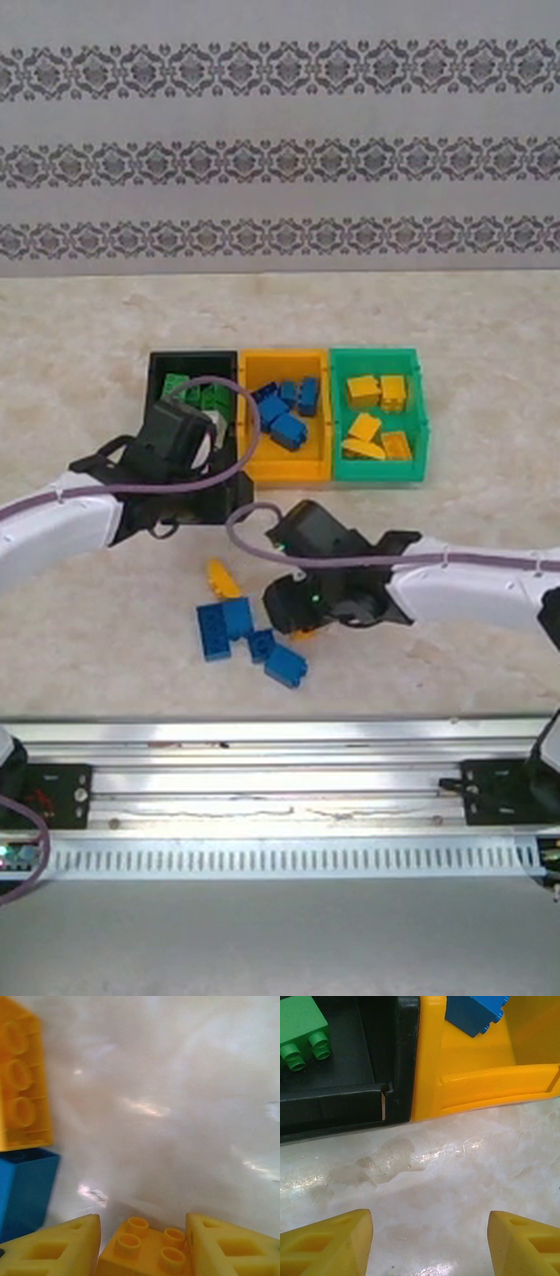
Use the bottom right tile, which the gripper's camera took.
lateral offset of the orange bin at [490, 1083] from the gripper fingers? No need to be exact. 36 millimeters to the right, approximately.
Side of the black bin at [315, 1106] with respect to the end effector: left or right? Left for the black bin at [315, 1106].
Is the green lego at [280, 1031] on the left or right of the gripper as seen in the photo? That's left.
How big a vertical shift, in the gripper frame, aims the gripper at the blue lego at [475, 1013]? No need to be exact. You need 80 millimeters up.
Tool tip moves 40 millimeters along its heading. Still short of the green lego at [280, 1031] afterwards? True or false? true
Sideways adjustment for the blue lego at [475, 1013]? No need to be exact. That's 31 millimeters to the right.
